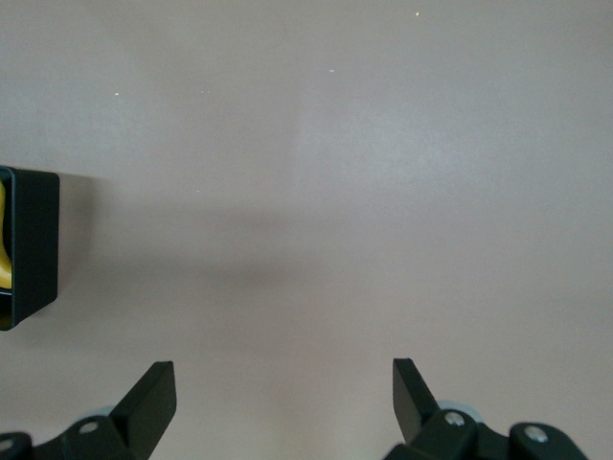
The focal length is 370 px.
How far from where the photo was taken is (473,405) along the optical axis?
0.631m

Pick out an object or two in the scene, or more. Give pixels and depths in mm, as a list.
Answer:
- counter (335,191): 589 mm
- box (34,245): 559 mm

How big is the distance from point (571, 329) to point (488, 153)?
0.321 m

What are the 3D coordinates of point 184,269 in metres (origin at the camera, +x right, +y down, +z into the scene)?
(-0.209, 0.064, 0.623)

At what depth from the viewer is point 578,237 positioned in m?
0.578

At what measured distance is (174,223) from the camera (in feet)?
2.006

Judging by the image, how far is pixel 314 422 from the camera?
0.652m

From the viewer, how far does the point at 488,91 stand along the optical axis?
21.81 inches

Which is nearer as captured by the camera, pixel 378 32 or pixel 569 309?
pixel 378 32

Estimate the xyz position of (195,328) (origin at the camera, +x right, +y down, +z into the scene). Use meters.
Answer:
(-0.195, 0.167, 0.638)

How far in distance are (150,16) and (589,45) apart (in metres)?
0.655

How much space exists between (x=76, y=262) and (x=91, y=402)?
26.2cm

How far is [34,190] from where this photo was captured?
1.813ft

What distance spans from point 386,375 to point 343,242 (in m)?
0.242

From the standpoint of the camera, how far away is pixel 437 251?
595 millimetres

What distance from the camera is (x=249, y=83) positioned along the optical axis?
0.571 meters
